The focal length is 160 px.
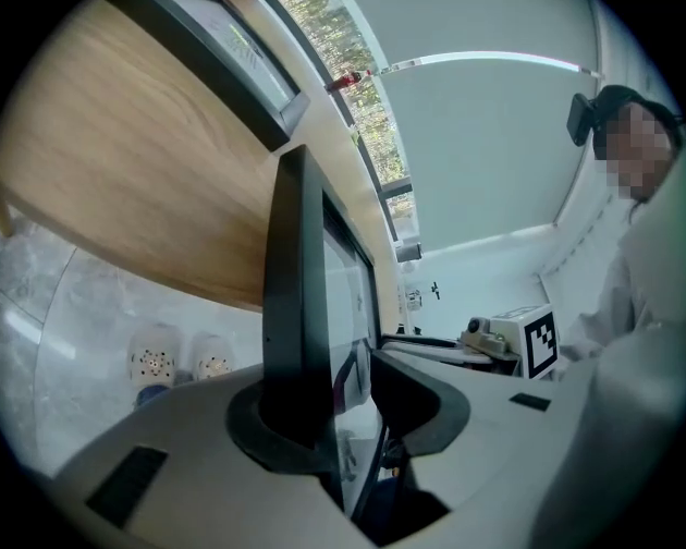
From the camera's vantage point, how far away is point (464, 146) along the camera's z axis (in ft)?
2.707

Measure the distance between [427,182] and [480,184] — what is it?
0.516 m

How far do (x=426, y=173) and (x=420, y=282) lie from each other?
61.94 inches

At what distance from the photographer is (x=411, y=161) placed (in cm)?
100.1

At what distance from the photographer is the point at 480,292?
93.28 inches

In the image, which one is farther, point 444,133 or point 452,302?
point 452,302

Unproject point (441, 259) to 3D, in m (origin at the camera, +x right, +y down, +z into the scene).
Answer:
(1.251, -0.185, 1.897)

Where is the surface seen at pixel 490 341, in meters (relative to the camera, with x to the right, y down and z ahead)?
(0.145, 0.067, 0.123)

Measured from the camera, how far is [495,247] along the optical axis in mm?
1585

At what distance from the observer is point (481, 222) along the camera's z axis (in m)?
1.435

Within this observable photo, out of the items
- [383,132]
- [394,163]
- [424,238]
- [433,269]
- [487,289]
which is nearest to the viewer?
[383,132]

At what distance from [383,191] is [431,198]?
433 millimetres

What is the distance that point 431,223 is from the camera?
60.17 inches

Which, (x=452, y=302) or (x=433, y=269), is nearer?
(x=433, y=269)

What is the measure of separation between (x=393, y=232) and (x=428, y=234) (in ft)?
1.288

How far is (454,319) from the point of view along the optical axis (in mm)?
2458

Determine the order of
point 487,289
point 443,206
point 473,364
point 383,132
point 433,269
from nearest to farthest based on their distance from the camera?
point 473,364 < point 383,132 < point 443,206 < point 433,269 < point 487,289

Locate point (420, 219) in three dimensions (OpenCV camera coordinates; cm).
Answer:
(76.8, -54.4, 148.6)

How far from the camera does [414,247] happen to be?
1744 mm

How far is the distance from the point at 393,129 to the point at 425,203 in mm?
690

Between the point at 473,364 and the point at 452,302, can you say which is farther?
the point at 452,302

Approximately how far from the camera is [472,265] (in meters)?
1.805

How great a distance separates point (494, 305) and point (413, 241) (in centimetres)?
200.5
